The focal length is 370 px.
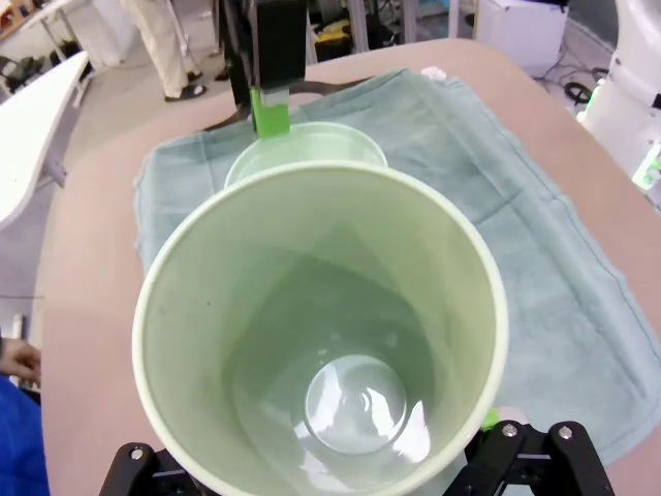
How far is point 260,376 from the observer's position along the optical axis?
14.6cm

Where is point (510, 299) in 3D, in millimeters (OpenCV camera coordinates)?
(127, 32, 240)

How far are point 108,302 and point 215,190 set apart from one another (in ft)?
0.452

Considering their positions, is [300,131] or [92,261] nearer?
[300,131]

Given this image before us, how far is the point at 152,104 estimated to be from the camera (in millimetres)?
2200

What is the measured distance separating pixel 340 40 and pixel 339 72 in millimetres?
1546

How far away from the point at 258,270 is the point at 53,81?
97.4 cm

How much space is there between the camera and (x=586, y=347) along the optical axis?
207 millimetres

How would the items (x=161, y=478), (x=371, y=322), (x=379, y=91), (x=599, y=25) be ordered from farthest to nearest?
(x=599, y=25) > (x=379, y=91) > (x=371, y=322) > (x=161, y=478)

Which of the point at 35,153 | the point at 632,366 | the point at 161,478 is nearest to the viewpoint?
the point at 161,478

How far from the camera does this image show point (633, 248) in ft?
0.820

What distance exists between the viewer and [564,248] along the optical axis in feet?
0.792

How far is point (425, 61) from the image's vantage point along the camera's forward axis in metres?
0.418

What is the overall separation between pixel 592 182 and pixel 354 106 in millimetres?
248

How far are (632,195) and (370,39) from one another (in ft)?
6.169

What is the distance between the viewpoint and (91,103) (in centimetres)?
245.7

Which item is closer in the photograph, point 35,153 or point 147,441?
point 147,441

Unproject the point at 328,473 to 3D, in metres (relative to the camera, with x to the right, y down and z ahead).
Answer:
(0.000, 0.091, 0.137)

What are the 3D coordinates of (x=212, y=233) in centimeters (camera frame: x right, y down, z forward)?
(-3.5, -0.6, 10.9)

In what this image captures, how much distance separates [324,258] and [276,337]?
40 millimetres

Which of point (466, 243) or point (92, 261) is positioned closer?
point (466, 243)

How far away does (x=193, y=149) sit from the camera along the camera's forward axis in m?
0.340

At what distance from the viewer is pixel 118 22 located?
2774 millimetres
